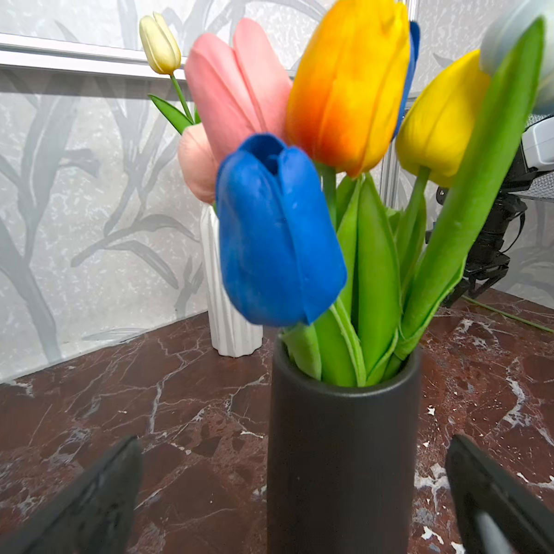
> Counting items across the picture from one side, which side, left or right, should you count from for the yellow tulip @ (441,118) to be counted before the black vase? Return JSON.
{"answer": "right"}
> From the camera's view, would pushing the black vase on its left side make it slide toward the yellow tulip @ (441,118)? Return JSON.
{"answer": "yes"}
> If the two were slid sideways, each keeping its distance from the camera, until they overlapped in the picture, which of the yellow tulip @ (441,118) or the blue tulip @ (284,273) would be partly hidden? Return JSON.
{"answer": "the yellow tulip"}
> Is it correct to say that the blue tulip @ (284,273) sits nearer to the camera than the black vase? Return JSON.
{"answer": "yes"}
